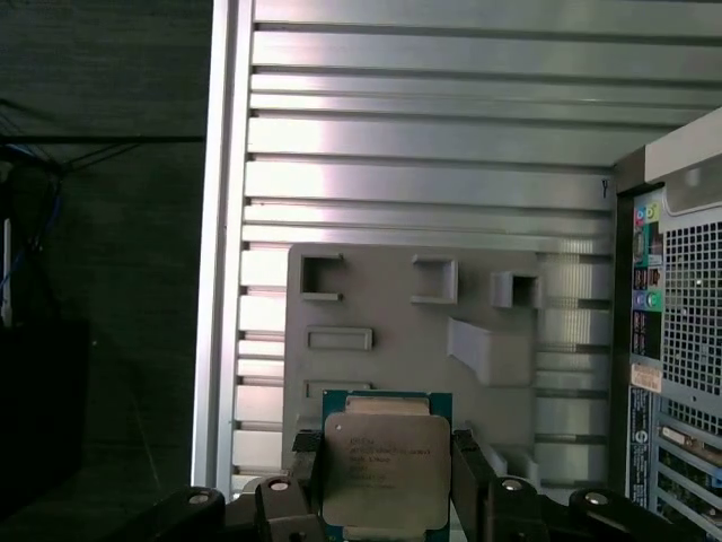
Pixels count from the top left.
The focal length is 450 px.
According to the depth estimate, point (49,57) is 1.297 m from the camera.
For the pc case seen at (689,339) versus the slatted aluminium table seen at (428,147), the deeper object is the slatted aluminium table.
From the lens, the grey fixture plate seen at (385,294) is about 0.390 m away.
